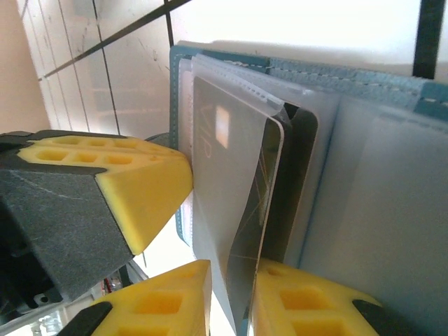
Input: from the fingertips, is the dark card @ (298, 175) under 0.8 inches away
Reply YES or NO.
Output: NO
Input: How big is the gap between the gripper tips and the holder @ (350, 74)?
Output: 6.9 centimetres
